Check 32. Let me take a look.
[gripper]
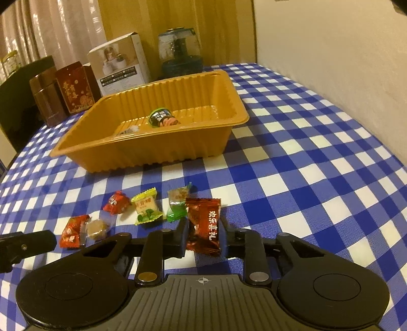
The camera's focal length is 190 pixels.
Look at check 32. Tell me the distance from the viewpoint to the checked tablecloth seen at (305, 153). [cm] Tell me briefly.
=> Approximately 22.9 cm.
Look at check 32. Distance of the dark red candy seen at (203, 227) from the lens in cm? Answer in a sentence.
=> That's 14.3 cm.
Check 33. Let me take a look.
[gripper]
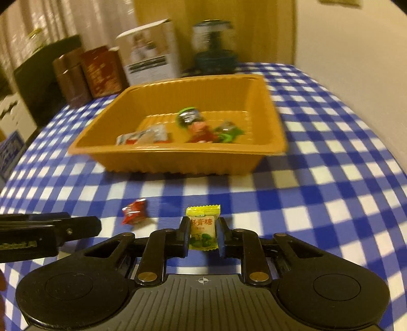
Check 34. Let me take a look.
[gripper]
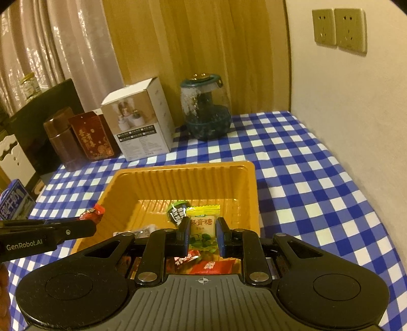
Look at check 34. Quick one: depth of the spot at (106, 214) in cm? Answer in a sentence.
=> The camera is 30.8 cm from the spot at (106, 214).
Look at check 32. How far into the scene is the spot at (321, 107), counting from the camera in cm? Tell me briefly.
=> Estimated at 31.3 cm.
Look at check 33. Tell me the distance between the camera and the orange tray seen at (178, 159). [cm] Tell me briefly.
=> Estimated at 21.0 cm.
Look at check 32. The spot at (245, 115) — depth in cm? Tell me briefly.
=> About 18.8 cm.
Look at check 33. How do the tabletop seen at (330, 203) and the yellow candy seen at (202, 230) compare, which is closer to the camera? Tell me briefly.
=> The yellow candy, it seems.
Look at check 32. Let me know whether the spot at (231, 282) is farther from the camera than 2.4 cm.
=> Yep
